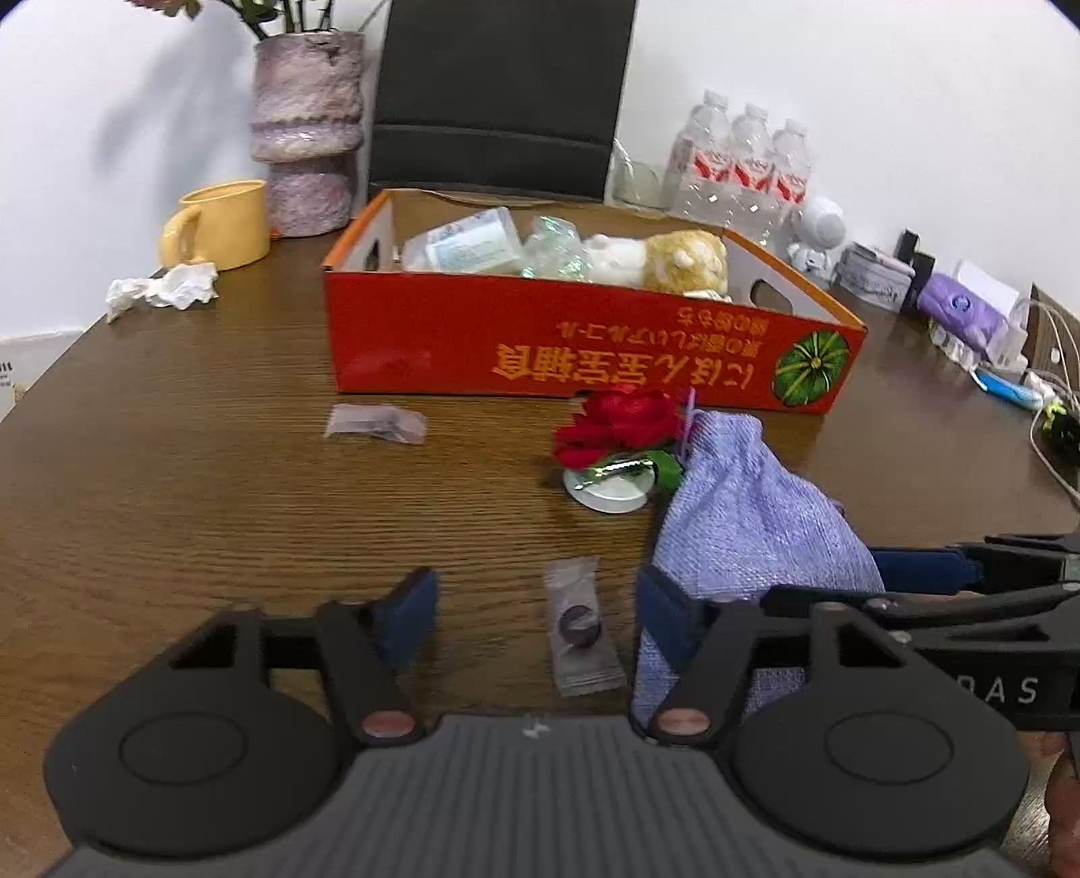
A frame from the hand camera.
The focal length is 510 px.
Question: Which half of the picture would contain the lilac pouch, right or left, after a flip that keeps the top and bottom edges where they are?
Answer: left

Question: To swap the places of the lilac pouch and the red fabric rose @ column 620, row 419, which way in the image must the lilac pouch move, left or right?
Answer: left

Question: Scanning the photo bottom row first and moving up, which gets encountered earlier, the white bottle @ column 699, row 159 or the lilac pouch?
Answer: the lilac pouch

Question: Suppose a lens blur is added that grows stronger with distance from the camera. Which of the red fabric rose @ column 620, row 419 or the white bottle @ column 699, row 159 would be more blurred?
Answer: the white bottle

